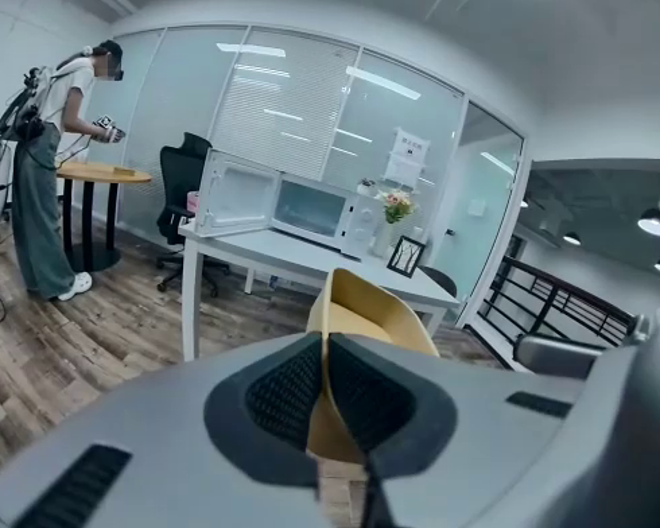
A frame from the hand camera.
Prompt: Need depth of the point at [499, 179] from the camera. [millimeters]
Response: 1746 millimeters.

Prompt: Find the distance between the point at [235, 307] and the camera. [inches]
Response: 55.2 inches.

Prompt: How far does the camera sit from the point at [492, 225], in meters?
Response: 1.928 meters.

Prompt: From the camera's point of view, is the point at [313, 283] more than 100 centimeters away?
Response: No.

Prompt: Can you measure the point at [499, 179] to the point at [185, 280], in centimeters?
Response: 278.5 centimeters.

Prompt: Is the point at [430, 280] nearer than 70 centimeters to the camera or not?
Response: No.

